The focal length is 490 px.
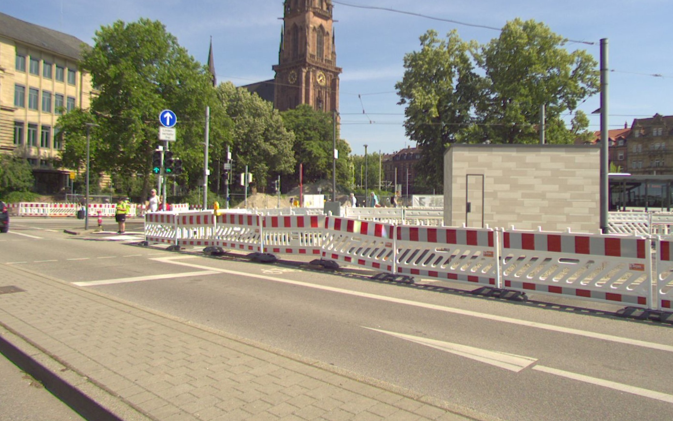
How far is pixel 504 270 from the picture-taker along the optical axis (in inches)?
454

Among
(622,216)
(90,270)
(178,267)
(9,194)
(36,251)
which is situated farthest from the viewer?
(9,194)

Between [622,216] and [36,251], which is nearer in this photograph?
[36,251]

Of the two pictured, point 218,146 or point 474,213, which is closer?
point 474,213

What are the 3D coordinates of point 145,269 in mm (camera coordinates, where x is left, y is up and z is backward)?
(4085, -1207, -10716)

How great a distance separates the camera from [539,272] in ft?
36.1

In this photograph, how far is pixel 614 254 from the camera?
6.65 meters

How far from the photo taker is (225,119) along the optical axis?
57.0 meters

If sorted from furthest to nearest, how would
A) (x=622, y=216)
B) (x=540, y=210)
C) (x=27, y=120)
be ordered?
1. (x=27, y=120)
2. (x=622, y=216)
3. (x=540, y=210)

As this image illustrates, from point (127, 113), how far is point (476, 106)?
3936 centimetres

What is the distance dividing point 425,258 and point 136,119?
42.1 metres

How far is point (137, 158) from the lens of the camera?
5285 centimetres

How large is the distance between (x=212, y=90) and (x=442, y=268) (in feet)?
159

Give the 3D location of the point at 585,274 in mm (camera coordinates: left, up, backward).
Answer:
(-5566, -1384, -10710)

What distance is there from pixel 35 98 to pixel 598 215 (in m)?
68.2

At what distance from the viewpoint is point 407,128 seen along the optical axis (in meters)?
52.7

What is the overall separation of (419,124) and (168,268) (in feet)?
139

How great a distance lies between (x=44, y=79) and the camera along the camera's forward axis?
2485 inches

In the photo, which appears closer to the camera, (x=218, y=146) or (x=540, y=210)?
(x=540, y=210)

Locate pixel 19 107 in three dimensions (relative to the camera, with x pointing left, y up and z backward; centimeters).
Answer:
(3847, 1219, -6022)

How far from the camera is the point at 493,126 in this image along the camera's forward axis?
51.6 meters

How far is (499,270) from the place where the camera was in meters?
11.3

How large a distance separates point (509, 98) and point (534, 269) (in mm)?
40130
